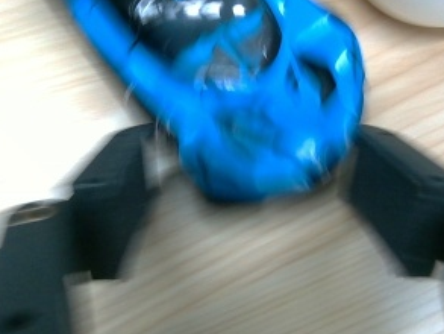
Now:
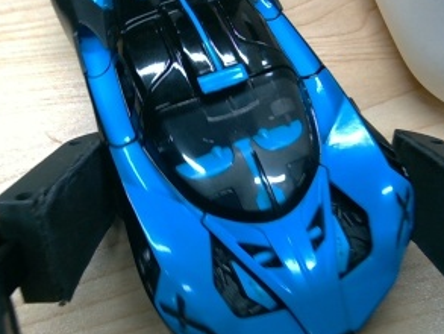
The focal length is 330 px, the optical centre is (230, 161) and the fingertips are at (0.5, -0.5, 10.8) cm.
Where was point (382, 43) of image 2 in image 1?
out of view
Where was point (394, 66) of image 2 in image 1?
[357, 3]
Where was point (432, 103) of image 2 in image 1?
[394, 27]
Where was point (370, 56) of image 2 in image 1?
out of view
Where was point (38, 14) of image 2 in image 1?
[17, 1]
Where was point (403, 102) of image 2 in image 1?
[371, 30]
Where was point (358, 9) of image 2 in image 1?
out of view
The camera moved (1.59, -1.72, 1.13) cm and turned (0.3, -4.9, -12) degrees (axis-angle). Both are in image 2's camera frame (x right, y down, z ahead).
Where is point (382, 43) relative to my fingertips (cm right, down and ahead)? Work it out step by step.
In image 1: out of view, so can't triangulate
Depth ~ 12.4 cm
Right of the camera = (x - centre x) * depth / focal length = (382 - 230) * 12.4 / 330 = 5.7 cm
Down from the camera = (y - centre y) * depth / focal length = (43 - 161) * 12.4 / 330 = -4.4 cm
Offset = (right, down, depth) - fingertips = (5.7, -4.4, 12.4) - (0.5, -0.5, 10.8) = (5.2, -3.9, 1.6) cm
Is that point where the fingertips would close? no
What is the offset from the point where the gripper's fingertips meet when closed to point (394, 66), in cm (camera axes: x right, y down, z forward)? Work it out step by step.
In image 1: (357, 3)
Lens distortion: small
Corrected for the turn = (357, 3) rotated by (-0.3, 4.9, 12) degrees = (422, 33)
Shift in y = 33 - 66 = -33 px
Pixels from centre = 33 - 161 = -128 px
Depth = (focal length * move down - pixels from centre * move ahead) / shift = (330 * (-1.72) - (-128) * 1.13) / (-33) = (-567.6 - (-144.64)) / (-33) = -422.96 / (-33) = 12.8 cm
Right of the camera = (x - centre x) * depth / focal length = (394 - 230) * 12.8 / 330 = 6.4 cm
Down from the camera = (y - centre y) * depth / focal length = (66 - 161) * 12.8 / 330 = -3.7 cm
Offset = (right, down, depth) - fingertips = (6.4, -3.7, 12.8) - (0.5, -0.5, 10.8) = (5.9, -3.2, 2.0) cm
Is that point where the fingertips would close? no
